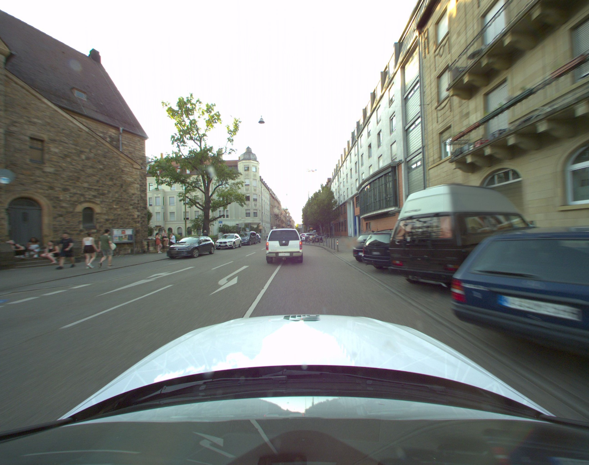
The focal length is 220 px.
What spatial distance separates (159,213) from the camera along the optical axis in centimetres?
5180

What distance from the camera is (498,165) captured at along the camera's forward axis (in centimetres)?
960

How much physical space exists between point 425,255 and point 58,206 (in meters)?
19.2

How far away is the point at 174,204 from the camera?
52428mm

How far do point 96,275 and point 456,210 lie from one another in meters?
12.5

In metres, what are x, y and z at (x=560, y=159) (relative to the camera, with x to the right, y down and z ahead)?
(8.68, -2.36, 7.29)

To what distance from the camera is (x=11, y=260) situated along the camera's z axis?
33.2 ft

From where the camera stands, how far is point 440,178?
14268mm

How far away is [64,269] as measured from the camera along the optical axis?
1030cm

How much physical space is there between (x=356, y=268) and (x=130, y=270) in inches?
404

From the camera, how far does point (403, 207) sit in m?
5.98

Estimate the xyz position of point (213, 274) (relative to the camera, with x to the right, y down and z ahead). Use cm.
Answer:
(-328, 164, 849)

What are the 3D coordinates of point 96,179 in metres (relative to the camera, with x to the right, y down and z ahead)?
(-13.65, -3.46, 14.87)

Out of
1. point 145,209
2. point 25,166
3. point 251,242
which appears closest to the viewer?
point 25,166

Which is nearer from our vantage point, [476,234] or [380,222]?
[476,234]

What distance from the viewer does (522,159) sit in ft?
28.0

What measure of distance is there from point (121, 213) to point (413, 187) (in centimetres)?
2286

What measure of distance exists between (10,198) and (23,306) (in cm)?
1145

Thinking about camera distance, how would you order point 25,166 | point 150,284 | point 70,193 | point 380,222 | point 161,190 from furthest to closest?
point 161,190, point 380,222, point 70,193, point 25,166, point 150,284

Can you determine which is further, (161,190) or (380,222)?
(161,190)

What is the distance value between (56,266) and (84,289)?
7.58 meters

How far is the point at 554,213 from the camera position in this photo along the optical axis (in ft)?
24.7

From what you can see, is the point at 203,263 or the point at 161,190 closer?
the point at 203,263
